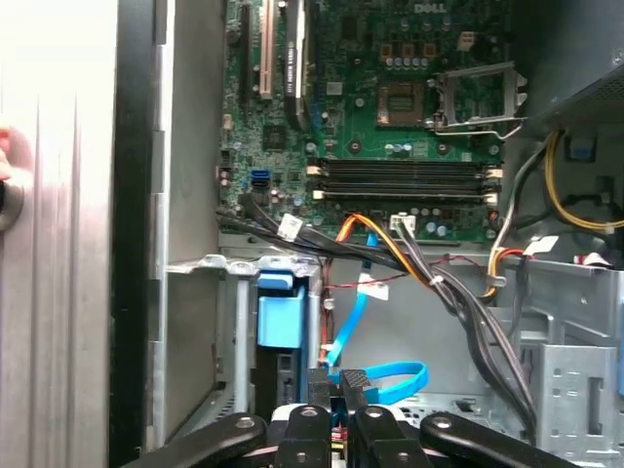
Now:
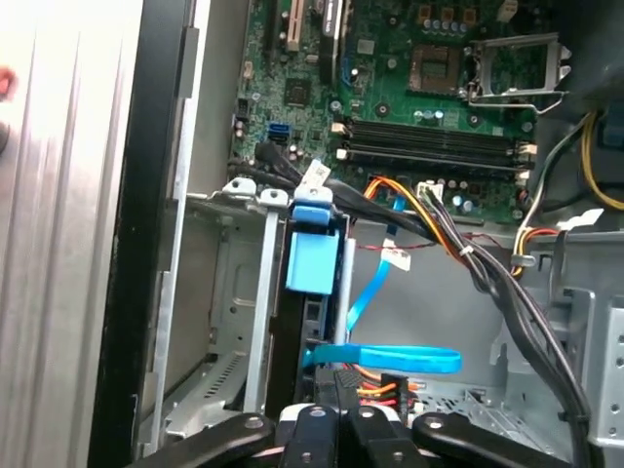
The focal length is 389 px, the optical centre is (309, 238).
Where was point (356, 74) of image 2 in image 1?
[326, 116]
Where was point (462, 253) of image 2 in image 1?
[432, 283]
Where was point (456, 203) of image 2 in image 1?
[430, 229]
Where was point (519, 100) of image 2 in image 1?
[482, 127]
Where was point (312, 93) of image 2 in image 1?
[288, 137]
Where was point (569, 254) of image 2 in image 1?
[533, 277]
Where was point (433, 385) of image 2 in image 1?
[426, 397]
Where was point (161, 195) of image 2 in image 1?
[144, 278]
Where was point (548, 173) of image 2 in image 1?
[517, 192]
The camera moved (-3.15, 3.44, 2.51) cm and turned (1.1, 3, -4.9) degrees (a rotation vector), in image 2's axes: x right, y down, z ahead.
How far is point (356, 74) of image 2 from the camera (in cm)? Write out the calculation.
Same point in image 1: (326, 116)
Lens distortion: small
Without the rotation = (326, 116) rotated by (-1.1, -3, 4.9) degrees = (316, 125)
Parallax in y = 125 − 74 = 51 px
Pixels from centre = 125 − 238 = -113 px
Depth = (focal length × move down − pixels from centre × move ahead) / parallax = (389 × 3.44 − (-113) × 2.51) / 51 = (1338.16 − (-283.63)) / 51 = 1621.79 / 51 = 31.8 cm
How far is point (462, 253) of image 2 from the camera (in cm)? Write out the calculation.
Same point in image 1: (432, 283)
Lens distortion: small
Without the rotation = (432, 283) rotated by (-1.1, -3, 4.9) degrees = (406, 299)
Parallax in x = 406 − 462 = -56 px
Pixels from centre = 406 − 309 = 97 px
Depth = (focal length × move right − pixels from centre × move ahead) / parallax = (389 × (-3.15) − 97 × 2.51) / (-56) = (-1225.35 − 243.47) / (-56) = -1468.82 / (-56) = 26.2 cm
